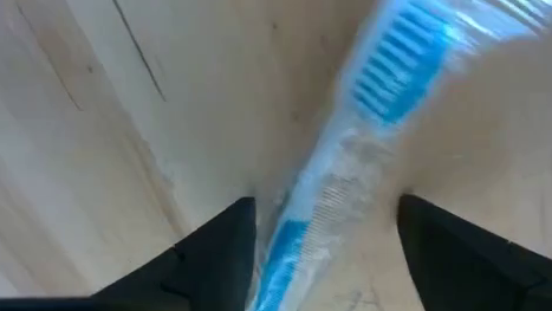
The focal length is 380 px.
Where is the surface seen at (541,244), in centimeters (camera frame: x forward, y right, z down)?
(8.6, 6.3, 2.1)

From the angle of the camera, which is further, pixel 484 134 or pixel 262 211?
pixel 262 211

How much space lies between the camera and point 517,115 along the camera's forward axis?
0.072 meters

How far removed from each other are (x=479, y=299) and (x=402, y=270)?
0.112 feet

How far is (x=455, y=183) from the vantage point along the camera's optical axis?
8.2cm

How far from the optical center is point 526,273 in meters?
0.059

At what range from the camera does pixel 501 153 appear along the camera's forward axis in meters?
0.076

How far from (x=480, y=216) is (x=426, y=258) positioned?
0.016 metres

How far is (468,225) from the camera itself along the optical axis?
0.260ft

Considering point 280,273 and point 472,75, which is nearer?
point 472,75

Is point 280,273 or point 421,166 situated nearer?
point 421,166

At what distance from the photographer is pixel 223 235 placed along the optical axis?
0.262 feet

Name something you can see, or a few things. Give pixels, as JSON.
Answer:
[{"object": "handle", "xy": [304, 235]}]

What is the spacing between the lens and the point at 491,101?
0.073 metres

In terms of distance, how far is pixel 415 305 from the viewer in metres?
0.107

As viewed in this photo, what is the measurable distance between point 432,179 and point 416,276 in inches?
1.00

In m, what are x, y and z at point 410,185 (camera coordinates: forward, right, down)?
(0.087, 0.031, 0.007)
